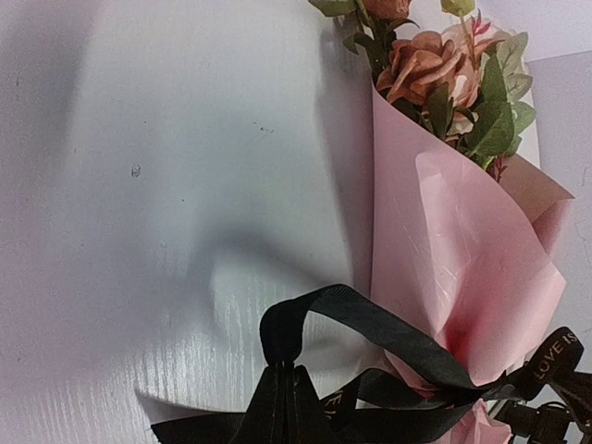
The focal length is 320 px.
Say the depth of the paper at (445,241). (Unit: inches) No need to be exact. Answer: 5 inches
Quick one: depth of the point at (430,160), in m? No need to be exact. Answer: 0.12 metres
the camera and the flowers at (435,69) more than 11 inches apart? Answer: no
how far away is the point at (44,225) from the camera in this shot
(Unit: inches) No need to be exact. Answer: 4 inches
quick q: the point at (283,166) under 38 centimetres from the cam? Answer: yes
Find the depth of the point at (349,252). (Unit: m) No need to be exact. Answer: 0.18 metres
